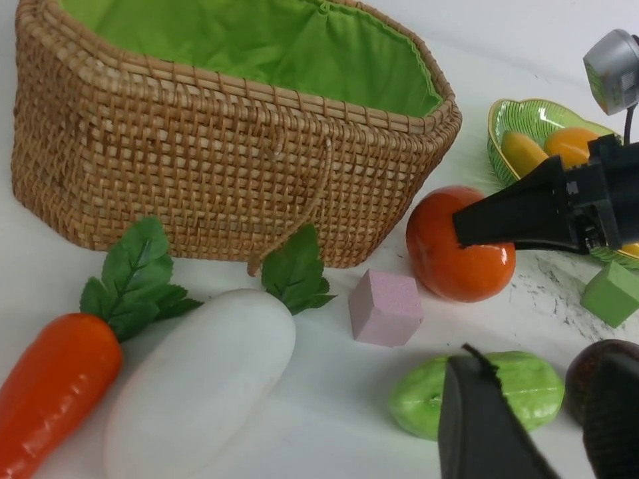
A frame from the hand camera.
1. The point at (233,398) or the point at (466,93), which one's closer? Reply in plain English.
Of the point at (466,93) and the point at (233,398), the shallower in depth is the point at (233,398).
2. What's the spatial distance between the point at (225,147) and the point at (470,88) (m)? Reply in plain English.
A string stretched from the point at (225,147) to the point at (470,88) would measure 0.500 m.
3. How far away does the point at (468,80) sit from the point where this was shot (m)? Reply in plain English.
The point at (468,80) appears at a camera distance of 0.760 m.
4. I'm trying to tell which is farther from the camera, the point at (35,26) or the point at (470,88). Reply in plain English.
Of the point at (35,26) and the point at (470,88), the one sitting further away is the point at (470,88).
